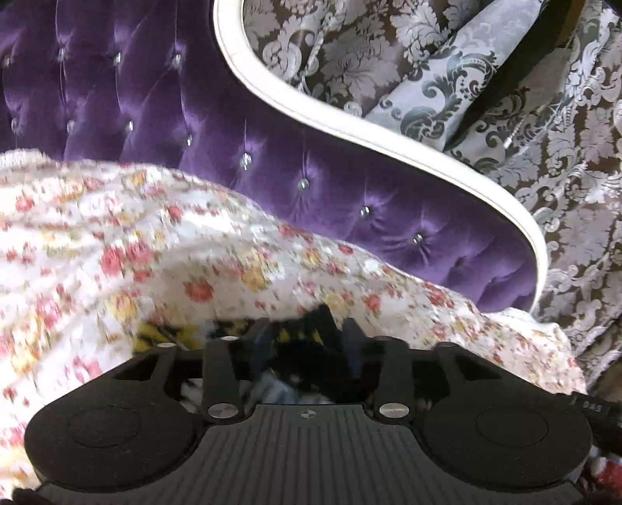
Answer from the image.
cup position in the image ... not in frame
estimated depth of the surface at (x=540, y=363) ... 39.6 cm
line length the surface at (x=376, y=192) to the surface at (x=287, y=334) ... 25.1 cm
floral bedspread (x, y) ... (x=156, y=241)
the surface at (x=525, y=349) to the purple tufted headboard at (x=194, y=116) dist ... 66.7 cm
